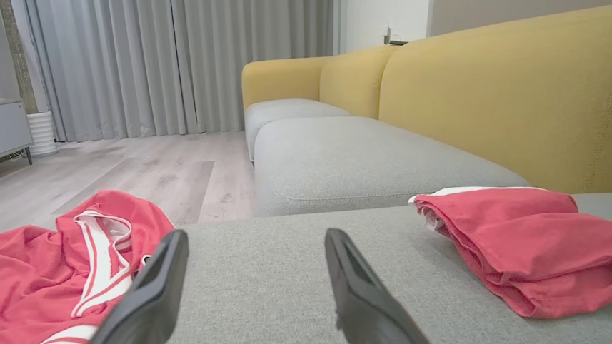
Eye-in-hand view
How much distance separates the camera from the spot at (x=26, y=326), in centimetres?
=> 21.1 centimetres
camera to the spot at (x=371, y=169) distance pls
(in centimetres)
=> 79.3 centimetres
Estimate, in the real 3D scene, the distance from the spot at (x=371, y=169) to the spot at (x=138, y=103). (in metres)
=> 3.345 metres
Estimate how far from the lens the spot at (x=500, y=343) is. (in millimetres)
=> 255 millimetres
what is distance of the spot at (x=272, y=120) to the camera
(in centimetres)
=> 178.7 centimetres
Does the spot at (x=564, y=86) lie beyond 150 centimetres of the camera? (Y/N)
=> N
